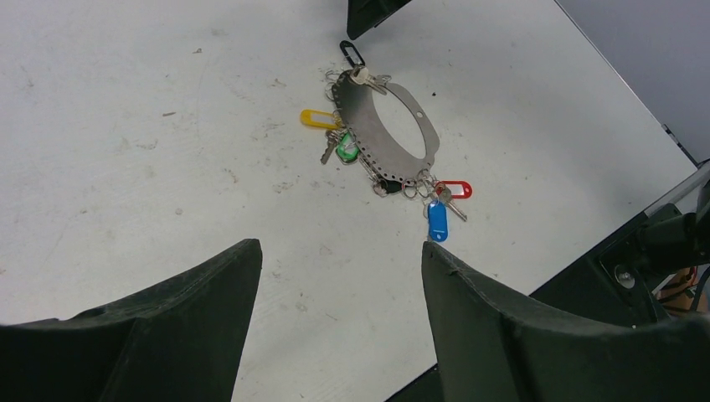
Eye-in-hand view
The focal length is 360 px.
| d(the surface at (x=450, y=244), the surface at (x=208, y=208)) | 25.7 centimeters |
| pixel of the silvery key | (x=369, y=81) |
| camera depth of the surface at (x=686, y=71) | 61.2 centimeters |
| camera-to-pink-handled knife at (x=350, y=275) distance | no pink-handled knife in this image |
